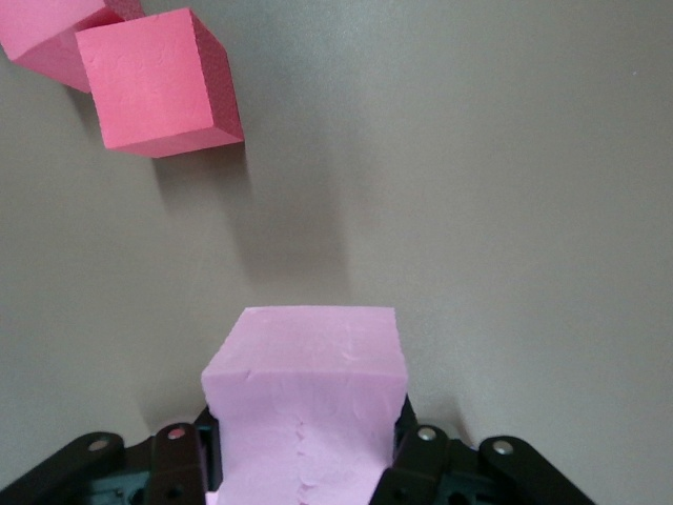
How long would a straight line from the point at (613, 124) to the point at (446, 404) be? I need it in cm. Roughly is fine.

around 22 cm

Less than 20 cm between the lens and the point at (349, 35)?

no

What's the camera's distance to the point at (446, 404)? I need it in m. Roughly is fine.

around 0.29 m

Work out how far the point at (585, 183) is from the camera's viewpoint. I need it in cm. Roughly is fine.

around 26 cm

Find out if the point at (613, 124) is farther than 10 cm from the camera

yes

